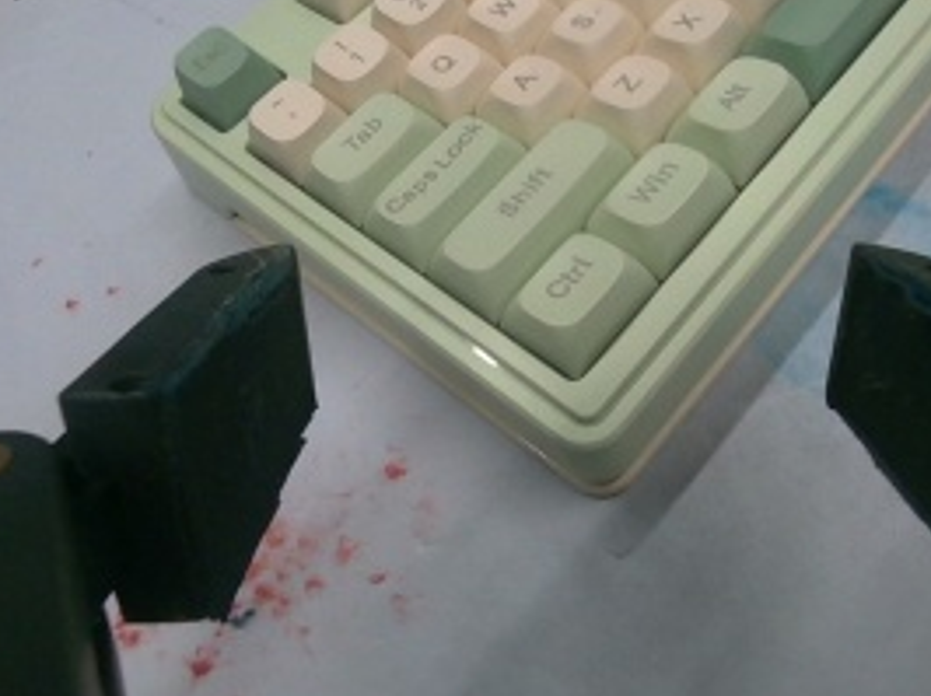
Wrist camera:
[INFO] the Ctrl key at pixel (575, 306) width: 2.2 centimetres
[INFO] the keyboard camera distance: 14.9 centimetres
